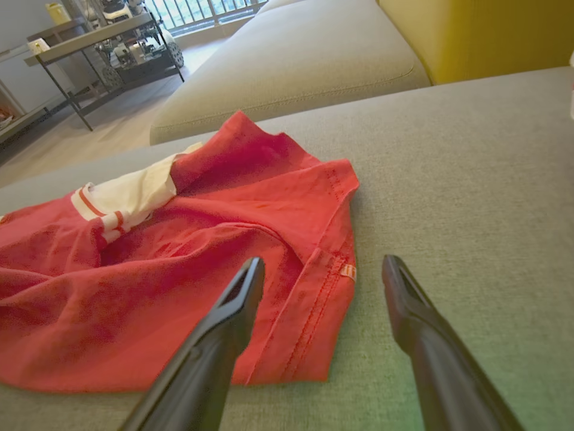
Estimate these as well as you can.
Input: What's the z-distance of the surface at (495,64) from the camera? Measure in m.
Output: 0.363 m
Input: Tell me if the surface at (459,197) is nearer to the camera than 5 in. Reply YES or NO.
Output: NO
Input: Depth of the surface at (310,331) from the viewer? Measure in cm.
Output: 12.9 cm
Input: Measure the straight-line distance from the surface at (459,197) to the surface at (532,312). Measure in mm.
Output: 77 mm
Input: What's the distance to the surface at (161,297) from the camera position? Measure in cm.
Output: 16.1 cm
